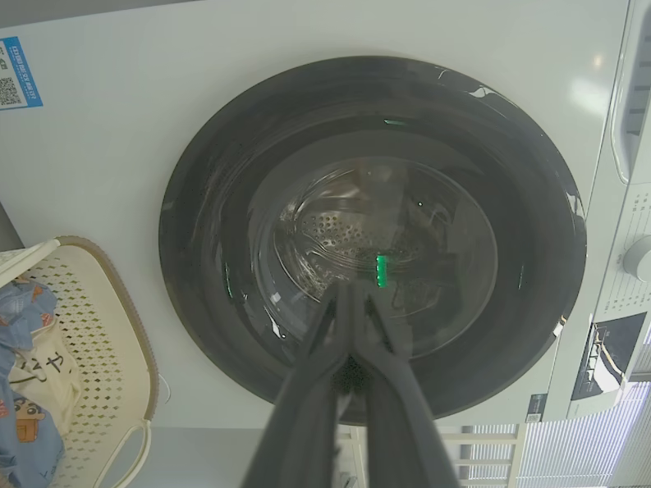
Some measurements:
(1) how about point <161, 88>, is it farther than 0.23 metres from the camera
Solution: Yes.
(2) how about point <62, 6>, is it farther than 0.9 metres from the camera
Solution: No.
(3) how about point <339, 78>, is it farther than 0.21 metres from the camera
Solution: Yes.
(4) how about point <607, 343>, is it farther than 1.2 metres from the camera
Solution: No.
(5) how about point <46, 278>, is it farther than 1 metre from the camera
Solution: No.
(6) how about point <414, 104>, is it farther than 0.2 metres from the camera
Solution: Yes.
